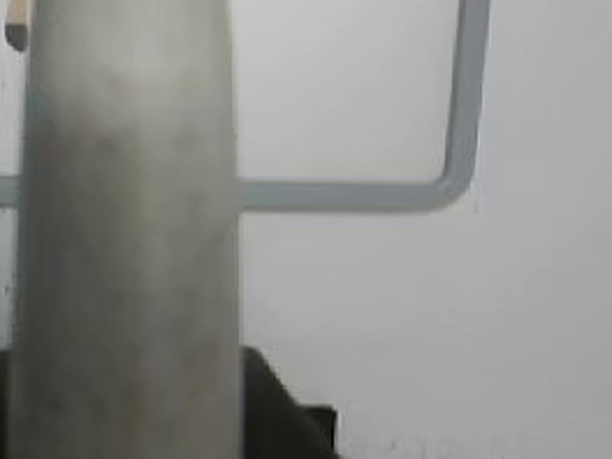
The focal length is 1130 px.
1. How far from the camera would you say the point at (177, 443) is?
roughly 8.7 cm
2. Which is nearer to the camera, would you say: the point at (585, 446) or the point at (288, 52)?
the point at (288, 52)
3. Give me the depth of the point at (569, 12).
roughly 30.0 cm
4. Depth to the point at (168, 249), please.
roughly 8.6 cm
